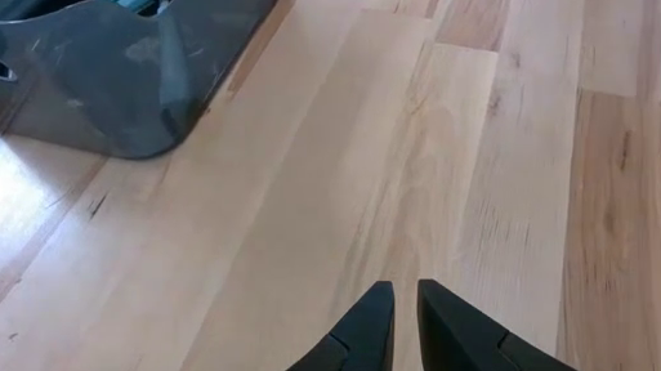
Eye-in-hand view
[request] Need the left-right offset of the grey bin seen at 106,88 wrt the fingertips. Use centimeters.
[reply] left by 11.8 cm
[request] How far forward along the approach axis does the grey bin seen at 106,88 sit relative to the gripper's fingertips (centimeters)?
[reply] roughly 8.1 cm
[request] From the camera's perspective on the wrist, up or down to point at the grey bin seen at 106,88?
[reply] up
